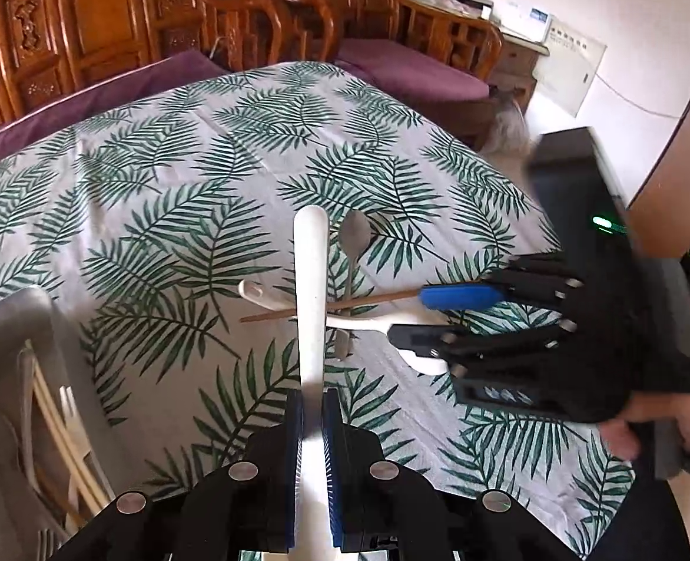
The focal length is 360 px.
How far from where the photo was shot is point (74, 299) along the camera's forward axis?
245 mm

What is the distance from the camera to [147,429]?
197mm

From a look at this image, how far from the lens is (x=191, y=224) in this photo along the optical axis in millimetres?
315

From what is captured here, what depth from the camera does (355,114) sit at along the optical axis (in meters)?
0.503

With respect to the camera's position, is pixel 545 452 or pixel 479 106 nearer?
pixel 545 452

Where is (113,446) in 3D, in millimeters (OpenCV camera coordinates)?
(-142, 102, 174)

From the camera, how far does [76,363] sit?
0.611 feet

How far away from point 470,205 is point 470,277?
4.51 inches

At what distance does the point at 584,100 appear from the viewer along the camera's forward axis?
4.051ft

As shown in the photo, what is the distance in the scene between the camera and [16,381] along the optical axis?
186 millimetres

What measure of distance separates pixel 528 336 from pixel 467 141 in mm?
1210

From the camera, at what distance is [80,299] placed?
0.246 meters

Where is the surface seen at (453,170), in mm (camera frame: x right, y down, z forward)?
(143, -145, 443)

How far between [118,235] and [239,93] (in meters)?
0.341

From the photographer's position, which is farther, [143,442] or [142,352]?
[142,352]

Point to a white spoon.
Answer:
[311, 293]

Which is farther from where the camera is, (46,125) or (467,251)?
(46,125)

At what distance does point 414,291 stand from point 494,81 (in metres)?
1.418
